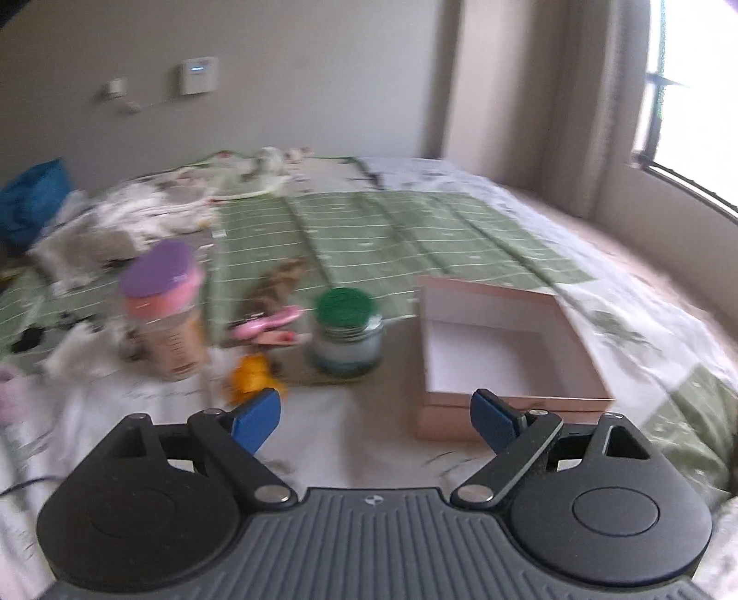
**Question:** The green-lidded jar located at (347, 330): how wide, in mm?
**Answer:** 71

**Question:** What depth would a depth sensor at the camera report for the pink box located at (511, 342), in mm?
**Answer:** 438

